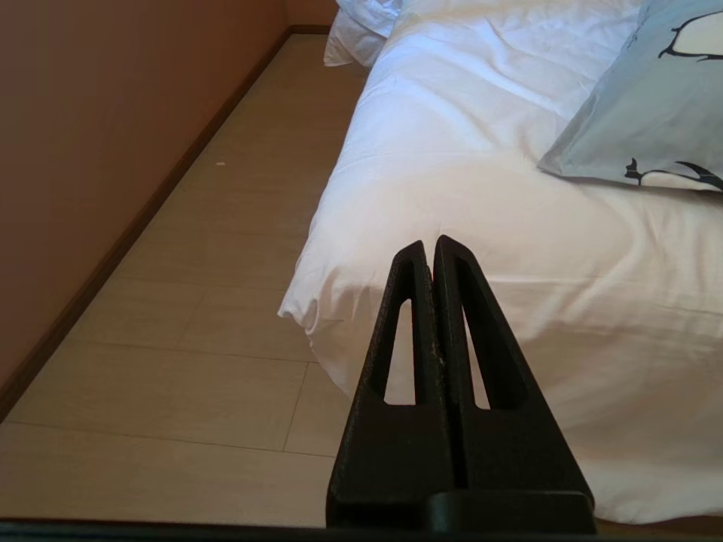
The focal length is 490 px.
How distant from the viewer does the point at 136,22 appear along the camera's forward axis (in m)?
1.340

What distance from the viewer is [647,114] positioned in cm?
40.9

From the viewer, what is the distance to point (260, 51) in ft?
7.009

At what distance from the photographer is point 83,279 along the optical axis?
118.5cm

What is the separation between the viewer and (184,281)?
3.951 feet

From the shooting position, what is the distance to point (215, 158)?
1.605 m

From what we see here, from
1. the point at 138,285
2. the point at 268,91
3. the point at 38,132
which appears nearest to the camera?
the point at 38,132

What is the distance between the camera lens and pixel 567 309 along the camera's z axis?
39.9 centimetres

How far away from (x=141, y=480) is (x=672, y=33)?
986 millimetres

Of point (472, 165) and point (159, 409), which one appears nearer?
point (472, 165)

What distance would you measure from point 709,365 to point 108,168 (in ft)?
4.288

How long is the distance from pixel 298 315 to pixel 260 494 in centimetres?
51.2

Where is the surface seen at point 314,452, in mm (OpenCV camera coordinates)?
(-83, 324, 873)

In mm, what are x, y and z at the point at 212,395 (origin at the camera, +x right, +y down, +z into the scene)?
(-292, 246, 973)

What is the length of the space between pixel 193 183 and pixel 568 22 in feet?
3.696

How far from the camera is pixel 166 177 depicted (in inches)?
58.70

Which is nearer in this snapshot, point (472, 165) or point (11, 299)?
point (472, 165)

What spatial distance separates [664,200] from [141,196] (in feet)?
4.288

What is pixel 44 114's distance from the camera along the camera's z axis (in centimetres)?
106.1

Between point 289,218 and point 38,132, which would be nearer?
point 38,132

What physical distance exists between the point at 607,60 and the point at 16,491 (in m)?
1.182

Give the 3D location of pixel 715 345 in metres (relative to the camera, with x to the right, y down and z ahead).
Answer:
(0.286, 0.060, 0.377)

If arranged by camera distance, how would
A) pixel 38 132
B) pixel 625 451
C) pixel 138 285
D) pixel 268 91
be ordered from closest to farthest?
pixel 625 451
pixel 38 132
pixel 138 285
pixel 268 91
